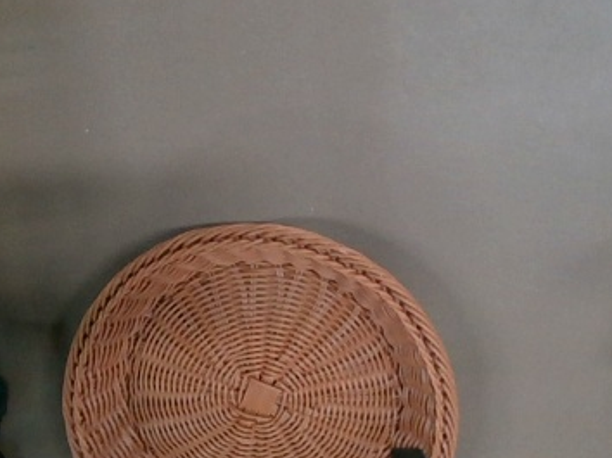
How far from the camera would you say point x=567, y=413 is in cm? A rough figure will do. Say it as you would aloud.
Fifty-four centimetres
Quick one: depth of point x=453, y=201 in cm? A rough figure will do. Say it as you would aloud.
Fifty-one centimetres
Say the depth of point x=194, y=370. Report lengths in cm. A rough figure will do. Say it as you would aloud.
Fifty-three centimetres
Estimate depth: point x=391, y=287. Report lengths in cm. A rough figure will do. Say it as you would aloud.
Forty-six centimetres
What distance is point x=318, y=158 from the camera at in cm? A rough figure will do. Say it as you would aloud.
Fifty-one centimetres
